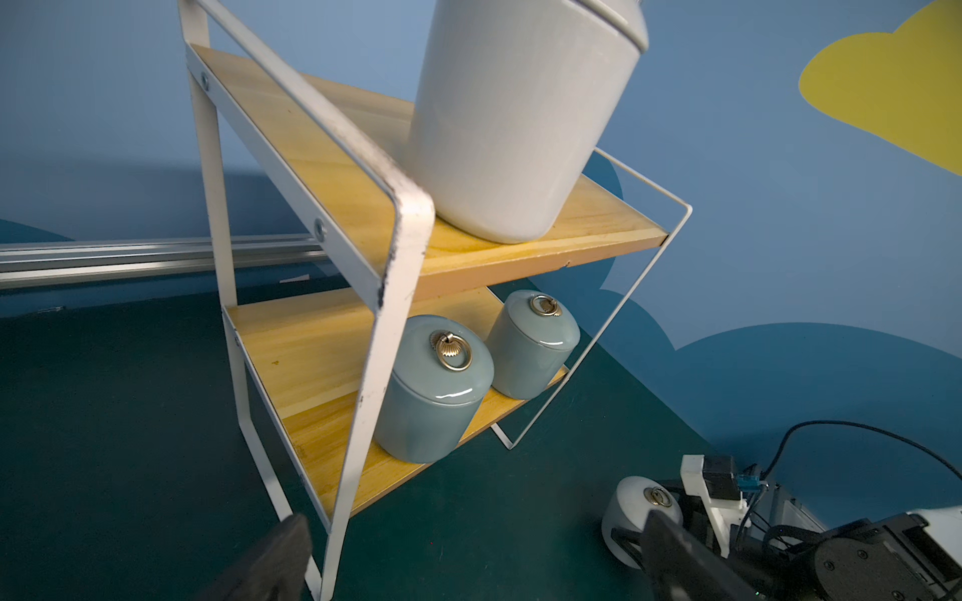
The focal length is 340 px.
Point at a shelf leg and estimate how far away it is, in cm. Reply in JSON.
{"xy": [509, 443], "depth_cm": 48.0}
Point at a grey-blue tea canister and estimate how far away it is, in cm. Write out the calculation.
Position in the image: (536, 334)
Edges: (495, 388), (556, 300)
Apparent span = √((556 - 495)² + (388 - 300)²) = 107 px
Physical span ≈ 9.4 cm
Distance = focal length · physical span / apparent span = 340 · 9.4 / 107 = 29.9 cm
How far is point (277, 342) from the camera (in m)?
0.272
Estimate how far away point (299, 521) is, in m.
0.084
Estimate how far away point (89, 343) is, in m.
0.369
